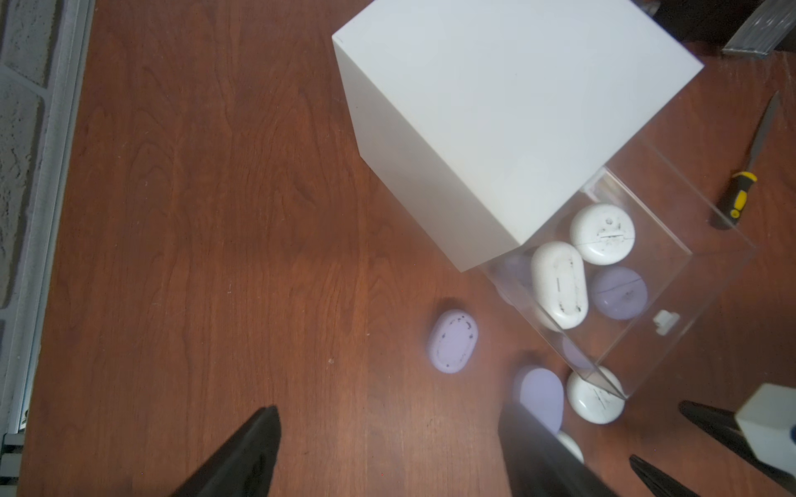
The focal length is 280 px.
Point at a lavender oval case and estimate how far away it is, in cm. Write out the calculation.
Location: (454, 334)
Edge pixels: (431, 333), (473, 349)
Size in pixels = sqrt((473 - 431)^2 + (349 - 333)^2) = 45 px
Physical size ≈ 4.1 cm
Depth = focal length * physical size / size in pixels = 280 * 4.1 / 45 = 25.5 cm
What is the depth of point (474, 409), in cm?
28.2
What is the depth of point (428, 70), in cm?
17.1
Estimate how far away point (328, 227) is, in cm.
30.6
